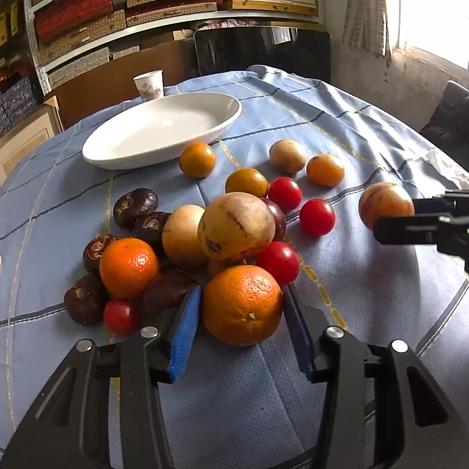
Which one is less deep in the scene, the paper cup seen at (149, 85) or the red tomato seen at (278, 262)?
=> The red tomato.
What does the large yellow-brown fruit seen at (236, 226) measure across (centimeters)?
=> ~4.4cm.
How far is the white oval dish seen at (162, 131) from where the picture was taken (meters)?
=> ~0.327m.
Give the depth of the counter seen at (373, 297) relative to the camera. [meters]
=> ~0.138m.
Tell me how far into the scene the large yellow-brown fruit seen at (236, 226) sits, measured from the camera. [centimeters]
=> ~11.3cm.
